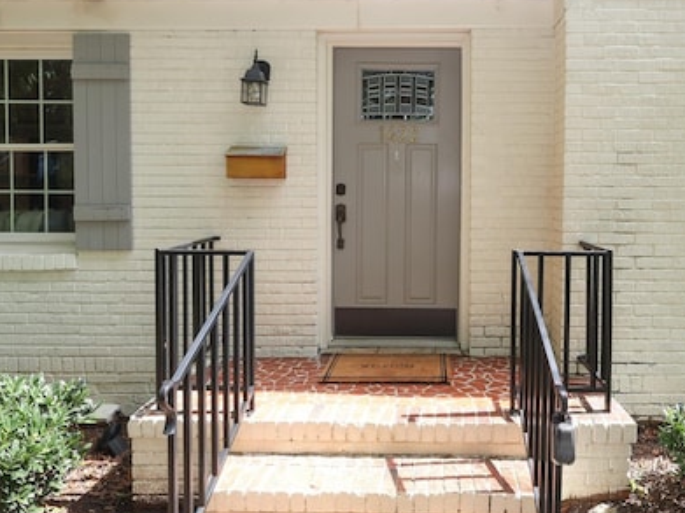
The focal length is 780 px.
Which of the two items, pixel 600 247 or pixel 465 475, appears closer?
pixel 465 475

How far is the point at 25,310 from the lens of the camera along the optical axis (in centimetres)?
557

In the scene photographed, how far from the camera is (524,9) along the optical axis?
5.30m

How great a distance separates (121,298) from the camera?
554cm

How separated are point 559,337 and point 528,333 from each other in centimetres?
144

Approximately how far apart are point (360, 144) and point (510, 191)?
46.6 inches

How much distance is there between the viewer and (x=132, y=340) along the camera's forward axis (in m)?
5.55

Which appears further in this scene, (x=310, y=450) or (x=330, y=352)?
(x=330, y=352)

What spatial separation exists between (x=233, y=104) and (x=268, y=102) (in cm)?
24

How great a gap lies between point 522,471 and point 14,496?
2.42m

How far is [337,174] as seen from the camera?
229 inches

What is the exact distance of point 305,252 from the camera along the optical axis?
550 cm

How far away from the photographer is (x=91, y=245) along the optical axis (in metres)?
5.48

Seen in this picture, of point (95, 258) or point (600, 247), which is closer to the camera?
point (600, 247)

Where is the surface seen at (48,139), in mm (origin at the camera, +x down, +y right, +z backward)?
(-849, -2128, -5728)

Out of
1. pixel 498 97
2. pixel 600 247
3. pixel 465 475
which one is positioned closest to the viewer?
pixel 465 475

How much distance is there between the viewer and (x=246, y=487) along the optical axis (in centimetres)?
364

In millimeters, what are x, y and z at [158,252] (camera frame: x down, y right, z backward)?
(-17, -940, -4022)

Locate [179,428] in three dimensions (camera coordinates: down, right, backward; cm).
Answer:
(87, -83, -398)

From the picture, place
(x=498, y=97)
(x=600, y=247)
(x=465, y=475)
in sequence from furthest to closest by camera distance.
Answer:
(x=498, y=97)
(x=600, y=247)
(x=465, y=475)

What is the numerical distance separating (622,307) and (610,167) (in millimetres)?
891

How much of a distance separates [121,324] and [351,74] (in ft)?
8.05

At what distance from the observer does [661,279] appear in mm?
4848
